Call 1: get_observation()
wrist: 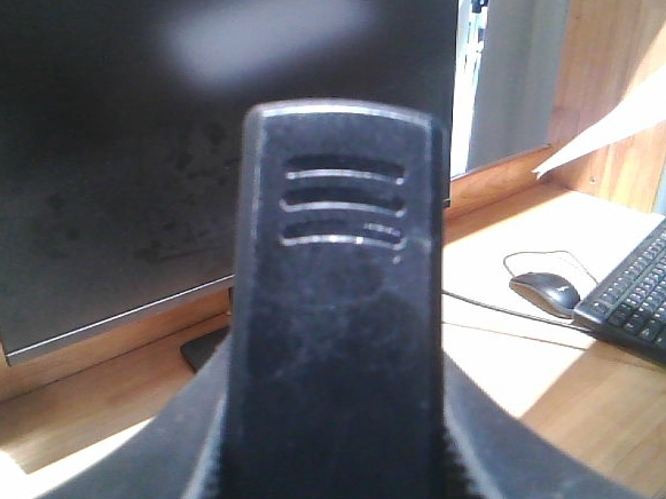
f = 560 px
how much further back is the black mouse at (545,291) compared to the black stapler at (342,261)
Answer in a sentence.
Along the viewing axis, the black mouse at (545,291) lies beyond the black stapler at (342,261) by 0.731 m.

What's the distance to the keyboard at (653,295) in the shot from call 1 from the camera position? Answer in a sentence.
The keyboard at (653,295) in the shot from call 1 sits 0.781 m from the camera.

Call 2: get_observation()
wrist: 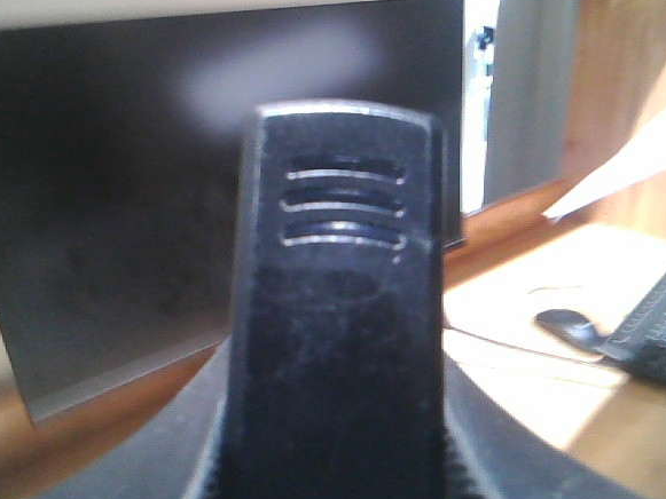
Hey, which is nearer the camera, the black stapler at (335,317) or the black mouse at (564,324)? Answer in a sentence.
Of the black mouse at (564,324) and the black stapler at (335,317), the one nearer the lens is the black stapler.

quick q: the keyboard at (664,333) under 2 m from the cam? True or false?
true

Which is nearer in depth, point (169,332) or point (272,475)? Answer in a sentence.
Of point (169,332) and point (272,475), the shallower in depth is point (272,475).

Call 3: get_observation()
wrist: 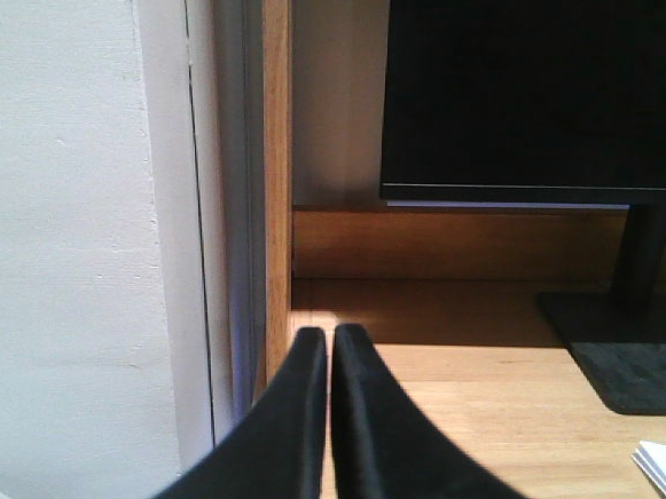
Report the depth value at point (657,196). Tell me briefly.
Measured from the camera, point (657,196) is 0.429 m away.

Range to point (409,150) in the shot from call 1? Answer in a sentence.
Seen from the camera, point (409,150) in the shot from call 1 lies at a depth of 0.088 m.

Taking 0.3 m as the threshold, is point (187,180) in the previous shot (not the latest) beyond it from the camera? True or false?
true

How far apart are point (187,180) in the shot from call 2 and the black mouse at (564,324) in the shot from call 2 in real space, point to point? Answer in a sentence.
The actual distance between point (187,180) in the shot from call 2 and the black mouse at (564,324) in the shot from call 2 is close to 0.551 m.

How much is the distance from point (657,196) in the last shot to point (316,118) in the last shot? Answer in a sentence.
Measured point to point, point (657,196) in the last shot and point (316,118) in the last shot are 0.332 m apart.

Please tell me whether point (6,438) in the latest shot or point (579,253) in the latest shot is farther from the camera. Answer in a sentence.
When point (6,438) in the latest shot and point (579,253) in the latest shot are compared by camera distance, the farther is point (579,253) in the latest shot.

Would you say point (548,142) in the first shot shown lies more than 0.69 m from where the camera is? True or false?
true

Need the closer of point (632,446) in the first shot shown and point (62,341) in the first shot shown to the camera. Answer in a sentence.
Of point (632,446) in the first shot shown and point (62,341) in the first shot shown, the one in front from the camera's view is point (62,341) in the first shot shown.

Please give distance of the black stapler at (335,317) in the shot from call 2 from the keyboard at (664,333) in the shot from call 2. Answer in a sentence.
The distance from the black stapler at (335,317) in the shot from call 2 to the keyboard at (664,333) in the shot from call 2 is 0.772 m.

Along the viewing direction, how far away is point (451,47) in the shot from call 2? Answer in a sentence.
Measured from the camera, point (451,47) in the shot from call 2 is 0.647 m away.

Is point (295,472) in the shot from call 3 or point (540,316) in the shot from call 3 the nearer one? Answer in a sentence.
From the camera's viewpoint, the closer of point (295,472) in the shot from call 3 and point (540,316) in the shot from call 3 is point (295,472) in the shot from call 3.

